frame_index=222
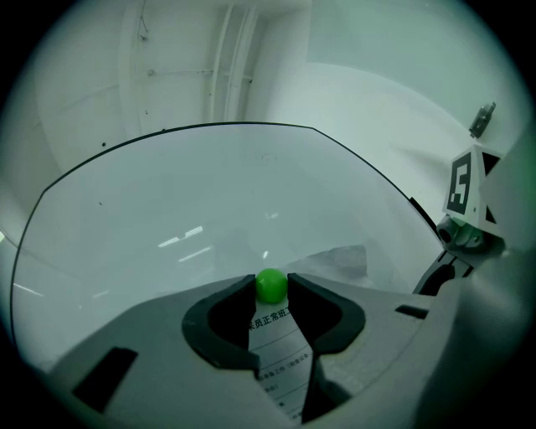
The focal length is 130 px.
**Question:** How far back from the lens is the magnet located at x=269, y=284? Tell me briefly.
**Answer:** The depth of the magnet located at x=269, y=284 is 10.2 cm.

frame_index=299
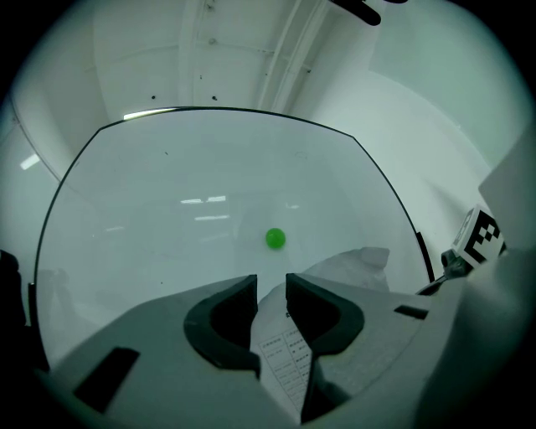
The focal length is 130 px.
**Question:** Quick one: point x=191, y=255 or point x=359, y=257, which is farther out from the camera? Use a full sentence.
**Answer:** Looking at point x=359, y=257 and point x=191, y=255, the one further back is point x=359, y=257.

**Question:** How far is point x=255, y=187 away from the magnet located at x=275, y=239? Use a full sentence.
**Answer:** The actual distance between point x=255, y=187 and the magnet located at x=275, y=239 is close to 10.3 cm.

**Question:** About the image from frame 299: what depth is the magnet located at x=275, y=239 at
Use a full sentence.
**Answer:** The camera sees the magnet located at x=275, y=239 at a depth of 18.4 cm.

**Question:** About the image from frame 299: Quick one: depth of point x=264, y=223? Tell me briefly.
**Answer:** Along the camera's viewing axis, point x=264, y=223 is 19.8 cm out.

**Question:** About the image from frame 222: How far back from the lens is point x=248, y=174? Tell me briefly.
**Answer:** Point x=248, y=174 is at a depth of 20.4 cm.

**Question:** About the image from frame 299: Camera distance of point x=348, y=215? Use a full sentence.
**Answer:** The distance from the camera to point x=348, y=215 comes out to 25.5 cm.

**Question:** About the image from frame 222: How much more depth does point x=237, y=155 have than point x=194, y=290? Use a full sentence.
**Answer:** The camera's distance to point x=237, y=155 is greater than its distance to point x=194, y=290 by 13.7 cm.

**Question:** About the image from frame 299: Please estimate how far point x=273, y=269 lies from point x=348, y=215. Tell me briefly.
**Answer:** Point x=273, y=269 and point x=348, y=215 sit about 20.4 cm from each other.

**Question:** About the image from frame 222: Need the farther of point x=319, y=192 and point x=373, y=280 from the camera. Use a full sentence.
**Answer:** Seen from the camera, of point x=319, y=192 and point x=373, y=280 the further one is point x=319, y=192.

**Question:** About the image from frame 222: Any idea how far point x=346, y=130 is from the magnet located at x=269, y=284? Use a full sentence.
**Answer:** Between point x=346, y=130 and the magnet located at x=269, y=284, the distance is 119.6 cm.

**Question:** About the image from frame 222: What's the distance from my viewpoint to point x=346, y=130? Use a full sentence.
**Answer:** The distance from the camera to point x=346, y=130 comes out to 81.5 cm.

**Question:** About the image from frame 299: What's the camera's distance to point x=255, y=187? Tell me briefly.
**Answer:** Judging by eye, point x=255, y=187 is 22.7 cm from the camera.

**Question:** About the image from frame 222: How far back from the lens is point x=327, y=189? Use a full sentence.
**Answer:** From where the picture was taken, point x=327, y=189 is about 22.6 cm away.

